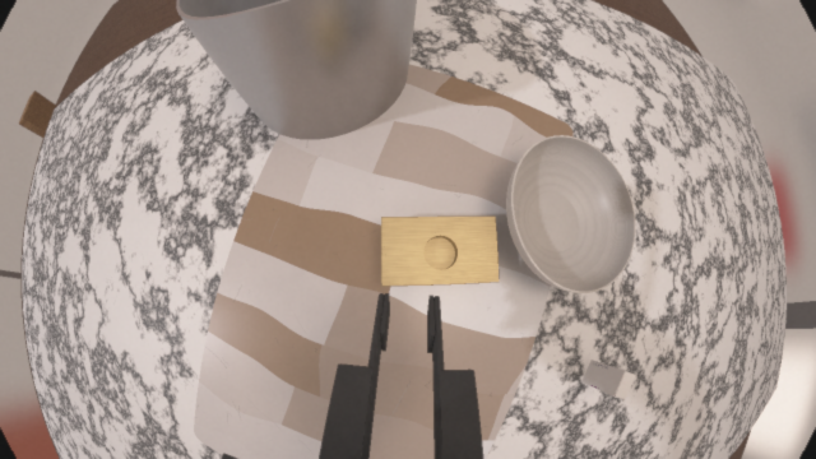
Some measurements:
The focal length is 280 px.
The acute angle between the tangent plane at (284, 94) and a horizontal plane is 89°.
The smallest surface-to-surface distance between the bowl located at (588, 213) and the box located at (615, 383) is 0.077 m.
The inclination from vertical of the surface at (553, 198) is 88°.
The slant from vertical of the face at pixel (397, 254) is 90°.
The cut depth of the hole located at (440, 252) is 0.009 m.
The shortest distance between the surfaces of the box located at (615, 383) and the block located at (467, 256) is 0.139 m.
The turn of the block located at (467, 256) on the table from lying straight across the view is 1°.
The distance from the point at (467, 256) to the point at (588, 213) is 0.135 m.
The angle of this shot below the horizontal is 79°.
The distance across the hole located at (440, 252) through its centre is 0.024 m.
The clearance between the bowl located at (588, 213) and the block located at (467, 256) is 0.009 m.
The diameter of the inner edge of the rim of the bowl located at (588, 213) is 0.123 m.
